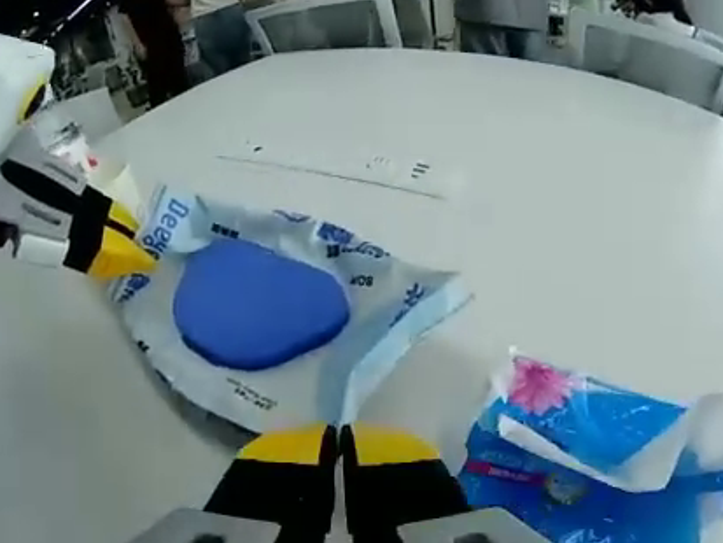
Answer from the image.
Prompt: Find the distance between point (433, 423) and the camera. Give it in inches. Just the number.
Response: 7

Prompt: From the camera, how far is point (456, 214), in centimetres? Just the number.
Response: 29

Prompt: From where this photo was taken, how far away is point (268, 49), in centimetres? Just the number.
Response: 98

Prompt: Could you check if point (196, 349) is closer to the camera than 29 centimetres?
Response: Yes.

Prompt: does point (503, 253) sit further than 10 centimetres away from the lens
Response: Yes.

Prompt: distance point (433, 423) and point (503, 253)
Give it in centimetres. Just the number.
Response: 14

